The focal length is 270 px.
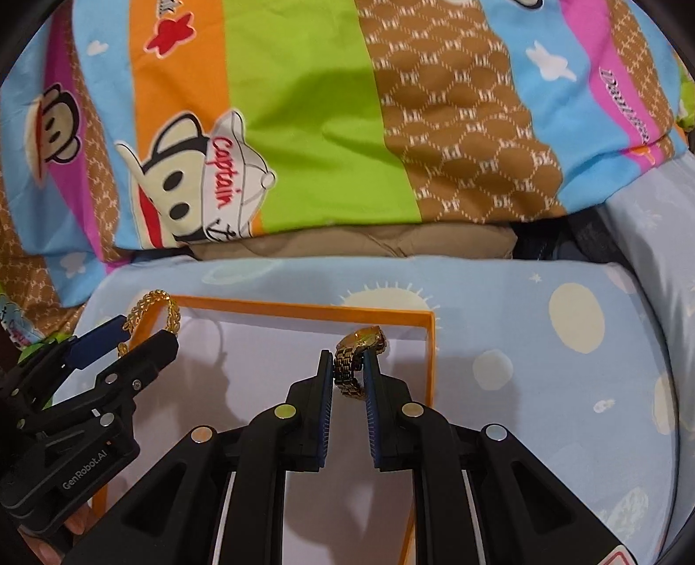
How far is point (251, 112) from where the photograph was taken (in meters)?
0.226

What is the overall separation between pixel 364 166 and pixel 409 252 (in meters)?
0.094

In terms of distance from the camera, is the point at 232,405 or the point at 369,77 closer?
the point at 232,405

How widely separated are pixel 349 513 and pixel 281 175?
291mm

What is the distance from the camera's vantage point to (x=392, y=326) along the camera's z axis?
0.145 metres

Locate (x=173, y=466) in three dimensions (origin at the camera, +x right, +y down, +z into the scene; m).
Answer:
(-0.042, 0.043, 0.044)

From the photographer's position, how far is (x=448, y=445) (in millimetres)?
55

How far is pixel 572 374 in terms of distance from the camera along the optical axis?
0.380ft

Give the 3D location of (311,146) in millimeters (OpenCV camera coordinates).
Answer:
(-36, -137, 248)

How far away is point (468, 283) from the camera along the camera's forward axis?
0.558 feet

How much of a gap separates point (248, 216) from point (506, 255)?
269 mm

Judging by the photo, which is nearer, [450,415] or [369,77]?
[450,415]

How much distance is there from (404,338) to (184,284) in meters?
0.200

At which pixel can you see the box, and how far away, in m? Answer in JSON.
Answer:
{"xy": [429, 348], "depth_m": 0.133}

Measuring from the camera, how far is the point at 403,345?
5.89 inches

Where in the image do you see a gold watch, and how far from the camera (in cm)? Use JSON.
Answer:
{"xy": [363, 339], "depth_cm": 12.7}

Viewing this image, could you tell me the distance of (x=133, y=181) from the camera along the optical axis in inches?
10.32

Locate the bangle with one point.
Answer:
[154, 299]

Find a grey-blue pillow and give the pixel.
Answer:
(668, 243)

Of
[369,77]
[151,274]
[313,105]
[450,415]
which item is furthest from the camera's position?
[151,274]

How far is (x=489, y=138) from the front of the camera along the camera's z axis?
0.180 meters
